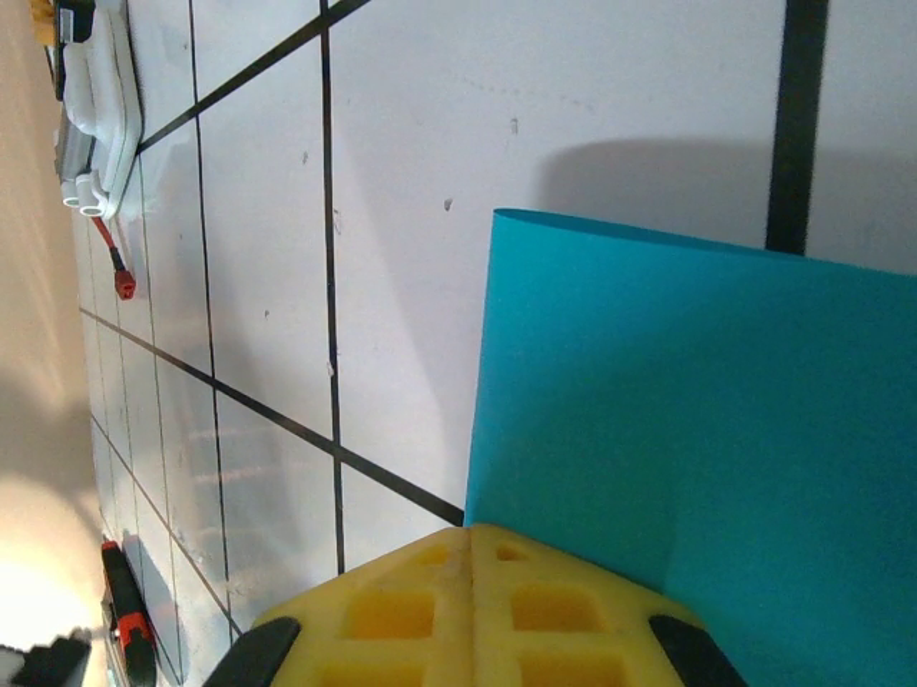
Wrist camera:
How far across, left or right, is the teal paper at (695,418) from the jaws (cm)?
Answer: Right: 2.3 cm
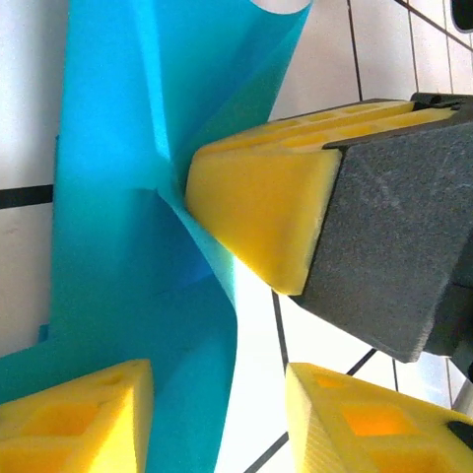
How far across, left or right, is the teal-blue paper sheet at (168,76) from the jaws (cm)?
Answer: Left: 1.4 cm
